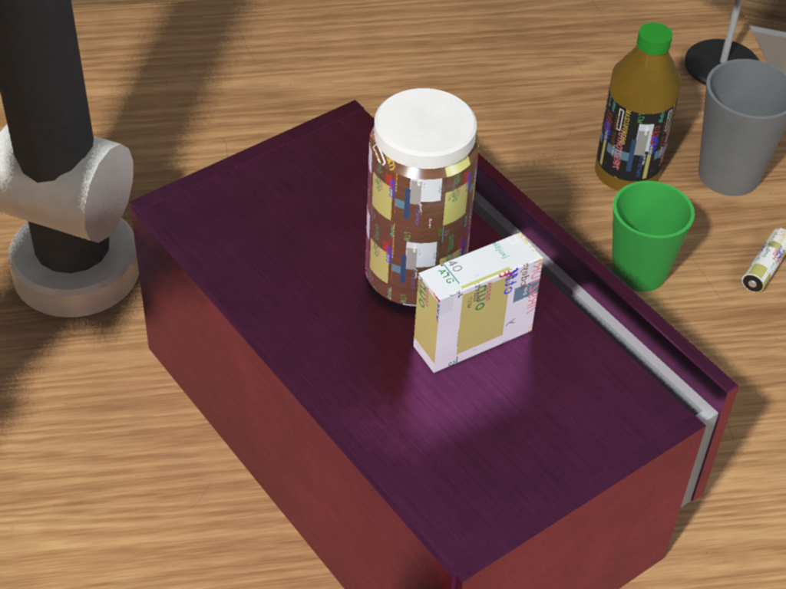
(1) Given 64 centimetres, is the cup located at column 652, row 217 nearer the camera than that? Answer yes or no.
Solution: no
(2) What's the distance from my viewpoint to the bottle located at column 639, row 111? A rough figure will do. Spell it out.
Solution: one hundred thirty-five centimetres
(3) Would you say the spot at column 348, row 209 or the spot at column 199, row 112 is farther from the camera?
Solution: the spot at column 199, row 112
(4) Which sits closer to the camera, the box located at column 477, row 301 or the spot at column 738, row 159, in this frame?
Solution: the box located at column 477, row 301
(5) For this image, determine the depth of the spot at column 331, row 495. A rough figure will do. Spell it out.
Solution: one hundred six centimetres
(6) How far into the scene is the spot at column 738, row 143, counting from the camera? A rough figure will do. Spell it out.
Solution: one hundred thirty-seven centimetres
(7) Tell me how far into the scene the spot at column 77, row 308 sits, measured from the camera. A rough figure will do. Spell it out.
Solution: one hundred twenty-eight centimetres
